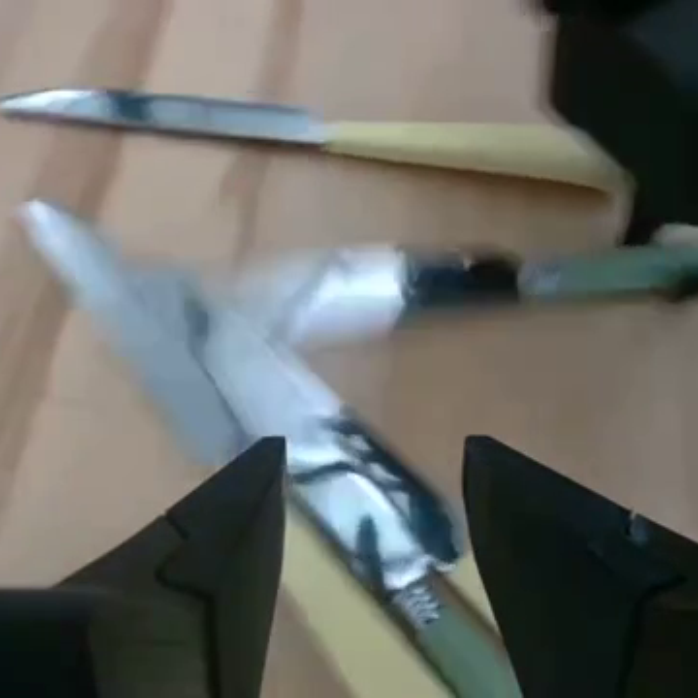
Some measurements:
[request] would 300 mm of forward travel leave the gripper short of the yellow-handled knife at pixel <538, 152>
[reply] no
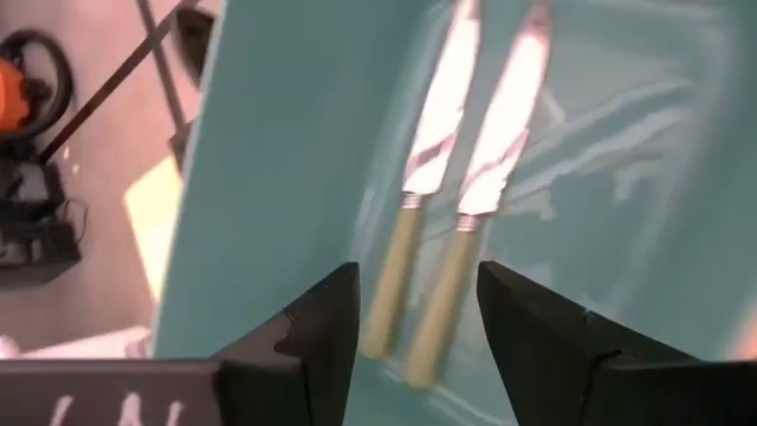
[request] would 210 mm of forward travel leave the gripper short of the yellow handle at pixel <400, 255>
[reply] no
